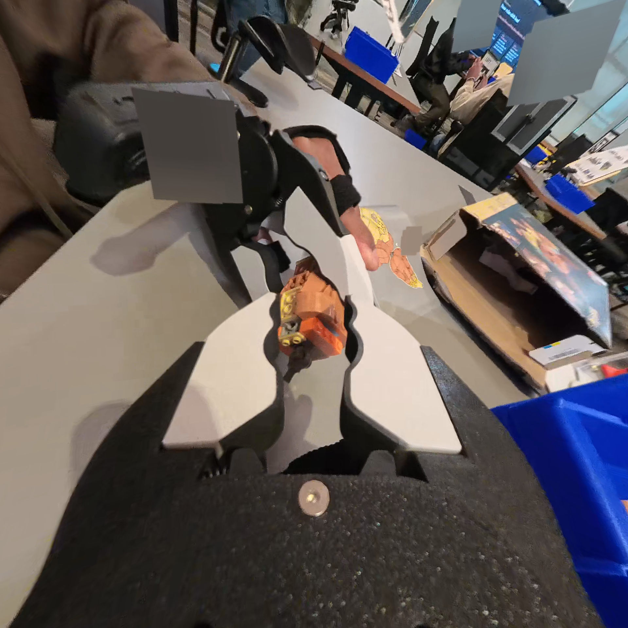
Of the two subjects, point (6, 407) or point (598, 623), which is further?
point (6, 407)

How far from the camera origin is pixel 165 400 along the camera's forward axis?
72mm

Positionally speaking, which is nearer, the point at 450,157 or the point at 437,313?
the point at 437,313

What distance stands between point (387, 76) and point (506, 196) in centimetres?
140.3

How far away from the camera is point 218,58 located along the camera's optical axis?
2314 mm

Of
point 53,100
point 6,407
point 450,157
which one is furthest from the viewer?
point 450,157

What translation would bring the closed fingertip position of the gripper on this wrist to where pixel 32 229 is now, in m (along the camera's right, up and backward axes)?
(-0.206, 0.053, -0.049)

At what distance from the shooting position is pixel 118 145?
0.107 m

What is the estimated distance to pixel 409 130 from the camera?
3533 millimetres

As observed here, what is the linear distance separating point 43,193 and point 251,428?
258 mm

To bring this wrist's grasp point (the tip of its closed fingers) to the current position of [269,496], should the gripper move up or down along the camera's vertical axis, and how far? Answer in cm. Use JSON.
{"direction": "down", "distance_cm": 4.3}

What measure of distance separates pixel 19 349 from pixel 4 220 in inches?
3.43

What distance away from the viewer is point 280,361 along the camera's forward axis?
0.220 meters

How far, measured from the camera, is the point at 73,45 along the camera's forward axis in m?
0.241

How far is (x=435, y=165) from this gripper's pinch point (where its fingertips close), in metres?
0.765

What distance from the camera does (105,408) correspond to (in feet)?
0.513

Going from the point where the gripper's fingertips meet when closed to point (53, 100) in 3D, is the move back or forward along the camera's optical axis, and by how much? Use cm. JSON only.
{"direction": "forward", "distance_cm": 11.3}

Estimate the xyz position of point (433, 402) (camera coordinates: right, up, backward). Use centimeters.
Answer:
(3.3, -2.5, -7.4)

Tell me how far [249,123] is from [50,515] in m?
0.230

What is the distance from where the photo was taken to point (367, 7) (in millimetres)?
4711

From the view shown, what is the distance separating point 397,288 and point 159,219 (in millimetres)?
264

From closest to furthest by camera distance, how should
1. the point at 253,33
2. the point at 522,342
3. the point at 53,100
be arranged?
the point at 53,100 → the point at 522,342 → the point at 253,33

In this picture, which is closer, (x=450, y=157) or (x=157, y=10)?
(x=157, y=10)

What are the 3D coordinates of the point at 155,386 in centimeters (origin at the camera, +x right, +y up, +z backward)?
(-4.6, -2.1, -7.6)

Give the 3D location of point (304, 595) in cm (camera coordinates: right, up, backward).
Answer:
(-0.1, -4.2, -3.9)

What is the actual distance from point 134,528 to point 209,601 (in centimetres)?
1.8

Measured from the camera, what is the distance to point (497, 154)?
1705 mm
